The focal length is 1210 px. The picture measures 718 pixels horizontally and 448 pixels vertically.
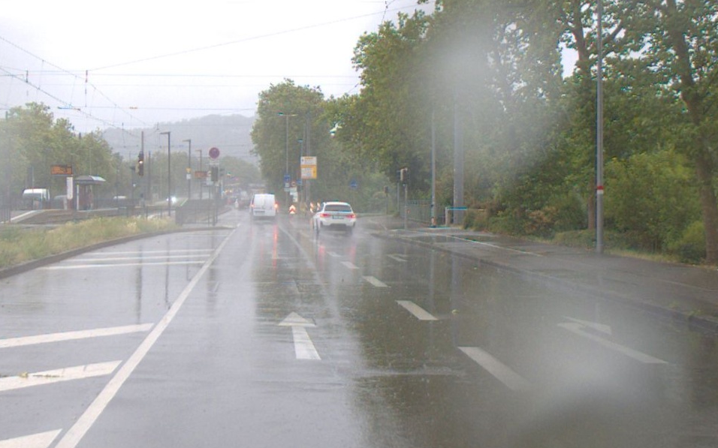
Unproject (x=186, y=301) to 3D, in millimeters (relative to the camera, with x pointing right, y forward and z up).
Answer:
(-2539, 17788, -1081)

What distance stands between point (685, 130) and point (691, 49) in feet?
7.15

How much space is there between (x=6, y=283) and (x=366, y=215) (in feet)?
113

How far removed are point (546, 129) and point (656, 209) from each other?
1358 centimetres

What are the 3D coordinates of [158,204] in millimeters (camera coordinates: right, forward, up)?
(-9856, 59044, 918)

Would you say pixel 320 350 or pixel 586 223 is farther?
pixel 586 223

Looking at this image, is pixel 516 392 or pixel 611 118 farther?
pixel 611 118

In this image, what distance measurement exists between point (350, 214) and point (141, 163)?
12.4m

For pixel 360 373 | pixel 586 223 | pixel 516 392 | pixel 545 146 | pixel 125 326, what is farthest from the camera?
pixel 545 146

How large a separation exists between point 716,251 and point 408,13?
21.2m

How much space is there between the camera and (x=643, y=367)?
11726 mm

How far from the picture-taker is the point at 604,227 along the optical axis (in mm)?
36616

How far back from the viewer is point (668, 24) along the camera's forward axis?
26.7 m

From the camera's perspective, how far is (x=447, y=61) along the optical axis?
4864cm

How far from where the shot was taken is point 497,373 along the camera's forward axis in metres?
11.2

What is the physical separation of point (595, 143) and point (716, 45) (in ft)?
30.6

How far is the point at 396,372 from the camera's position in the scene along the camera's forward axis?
1098 centimetres

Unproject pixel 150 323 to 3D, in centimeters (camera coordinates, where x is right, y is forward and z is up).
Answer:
(-253, 1462, -114)

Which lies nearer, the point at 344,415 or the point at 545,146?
the point at 344,415

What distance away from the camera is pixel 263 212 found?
76.0 meters

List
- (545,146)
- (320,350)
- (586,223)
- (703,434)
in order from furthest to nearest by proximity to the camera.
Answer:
(545,146)
(586,223)
(320,350)
(703,434)

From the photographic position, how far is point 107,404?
9.04 meters

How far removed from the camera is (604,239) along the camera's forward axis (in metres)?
33.2
